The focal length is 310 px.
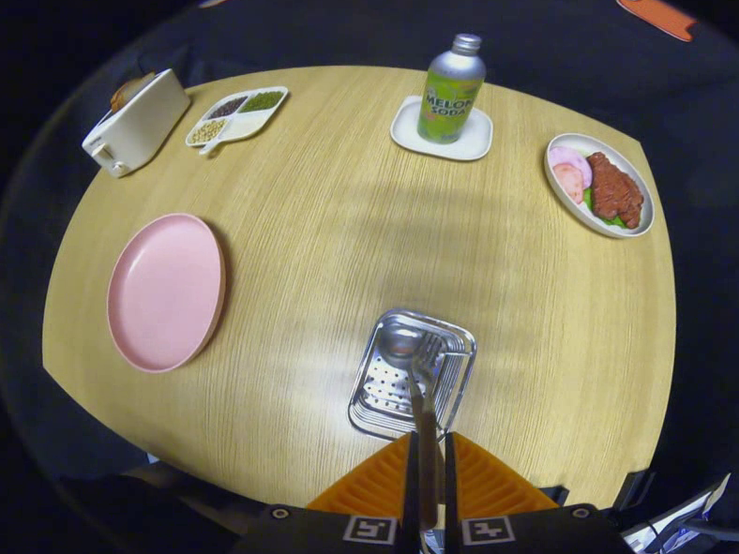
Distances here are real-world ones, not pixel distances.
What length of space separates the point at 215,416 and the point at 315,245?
25.3 cm

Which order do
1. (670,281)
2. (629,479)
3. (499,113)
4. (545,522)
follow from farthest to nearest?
(499,113)
(670,281)
(629,479)
(545,522)

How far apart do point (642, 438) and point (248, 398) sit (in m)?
0.500

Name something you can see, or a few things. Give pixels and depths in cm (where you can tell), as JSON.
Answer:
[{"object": "spoon", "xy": [398, 343], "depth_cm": 28.7}, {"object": "pink plate", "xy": [168, 291]}, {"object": "pale wood-grain table", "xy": [315, 235], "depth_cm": 34.1}, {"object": "white toaster", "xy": [136, 123]}, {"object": "wire cutlery holder", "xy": [459, 377]}, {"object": "divided snack tray", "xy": [237, 114], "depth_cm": 41.2}]

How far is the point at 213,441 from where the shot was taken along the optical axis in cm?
28.2

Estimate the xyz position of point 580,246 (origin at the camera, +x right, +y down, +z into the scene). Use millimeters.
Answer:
(255, -53, 313)

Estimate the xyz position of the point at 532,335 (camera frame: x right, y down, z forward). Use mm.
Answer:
(170, 68, 285)

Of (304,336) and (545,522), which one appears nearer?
(545,522)

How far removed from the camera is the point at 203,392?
0.980 feet

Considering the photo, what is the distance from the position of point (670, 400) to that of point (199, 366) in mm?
629

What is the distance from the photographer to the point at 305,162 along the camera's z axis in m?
0.379

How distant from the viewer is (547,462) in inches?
9.34

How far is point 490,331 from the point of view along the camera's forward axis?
29.1 centimetres

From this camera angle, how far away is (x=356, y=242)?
33.4 cm

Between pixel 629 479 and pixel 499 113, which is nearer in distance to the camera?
pixel 629 479

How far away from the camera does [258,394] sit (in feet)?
0.960

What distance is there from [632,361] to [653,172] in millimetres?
469

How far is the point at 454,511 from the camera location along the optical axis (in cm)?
6.3
